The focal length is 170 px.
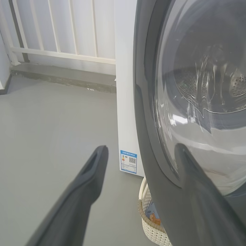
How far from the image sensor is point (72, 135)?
89.6 centimetres

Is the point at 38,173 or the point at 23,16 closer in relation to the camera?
the point at 38,173

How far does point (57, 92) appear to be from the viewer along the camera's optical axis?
1333 millimetres

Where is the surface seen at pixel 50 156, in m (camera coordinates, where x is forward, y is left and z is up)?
(0.774, 0.311, -0.145)

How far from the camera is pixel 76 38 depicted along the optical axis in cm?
123.8

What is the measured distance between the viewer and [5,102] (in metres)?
1.205

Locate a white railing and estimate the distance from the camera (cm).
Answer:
[73, 31], 121.5 cm

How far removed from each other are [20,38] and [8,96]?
0.500 m

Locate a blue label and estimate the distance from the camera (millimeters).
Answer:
[128, 161], 621 millimeters

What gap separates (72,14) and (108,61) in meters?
0.384

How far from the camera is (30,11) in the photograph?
49.56 inches

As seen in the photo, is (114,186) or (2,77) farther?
(2,77)

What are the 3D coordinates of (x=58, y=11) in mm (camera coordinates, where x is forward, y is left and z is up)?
(1184, 444, 763)

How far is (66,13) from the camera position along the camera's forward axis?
3.827 ft

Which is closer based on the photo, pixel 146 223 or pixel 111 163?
pixel 146 223

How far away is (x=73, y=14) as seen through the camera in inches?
45.39

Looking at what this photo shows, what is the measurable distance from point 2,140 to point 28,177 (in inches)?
12.26

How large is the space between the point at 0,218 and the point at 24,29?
135.1cm

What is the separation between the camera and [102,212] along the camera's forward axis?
0.554 m
